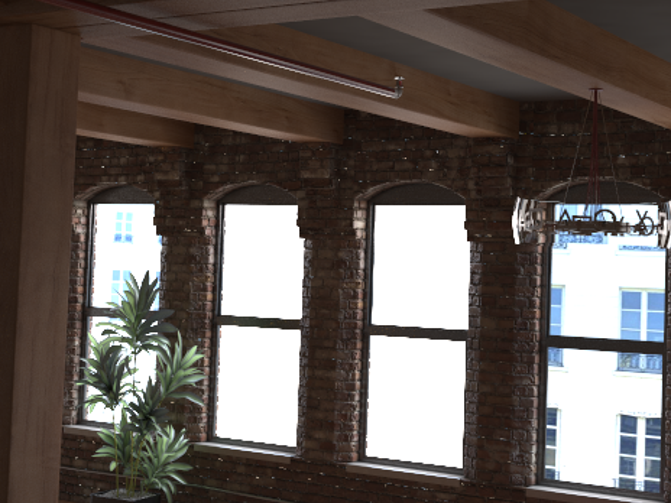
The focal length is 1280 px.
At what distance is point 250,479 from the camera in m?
10.3

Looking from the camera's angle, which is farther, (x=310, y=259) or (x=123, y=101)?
(x=310, y=259)

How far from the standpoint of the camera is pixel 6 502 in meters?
5.05

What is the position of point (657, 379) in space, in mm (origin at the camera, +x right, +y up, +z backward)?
(2166, -858, -8734)

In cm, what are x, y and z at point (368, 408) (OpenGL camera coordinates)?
(25, -120, -992)

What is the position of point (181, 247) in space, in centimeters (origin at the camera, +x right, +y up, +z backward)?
(-129, 3, -1073)

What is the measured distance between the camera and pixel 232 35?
6206mm

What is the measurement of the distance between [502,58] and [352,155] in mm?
4087

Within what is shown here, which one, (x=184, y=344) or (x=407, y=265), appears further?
(x=184, y=344)

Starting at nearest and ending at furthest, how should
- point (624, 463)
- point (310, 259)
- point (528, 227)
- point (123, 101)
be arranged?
1. point (528, 227)
2. point (123, 101)
3. point (624, 463)
4. point (310, 259)

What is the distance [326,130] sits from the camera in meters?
9.67

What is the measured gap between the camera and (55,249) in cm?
523

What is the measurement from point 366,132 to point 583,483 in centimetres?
302

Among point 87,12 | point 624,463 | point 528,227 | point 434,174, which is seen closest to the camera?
point 87,12

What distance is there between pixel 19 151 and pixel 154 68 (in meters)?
2.97

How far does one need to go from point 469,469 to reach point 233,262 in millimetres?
2706

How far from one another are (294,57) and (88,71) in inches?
57.8

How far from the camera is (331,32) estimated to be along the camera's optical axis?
6.71 metres

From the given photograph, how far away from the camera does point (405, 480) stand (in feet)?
31.3

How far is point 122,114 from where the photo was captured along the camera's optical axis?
989cm

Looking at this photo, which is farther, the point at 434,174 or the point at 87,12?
the point at 434,174

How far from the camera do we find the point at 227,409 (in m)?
10.6

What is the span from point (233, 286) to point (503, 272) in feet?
8.38
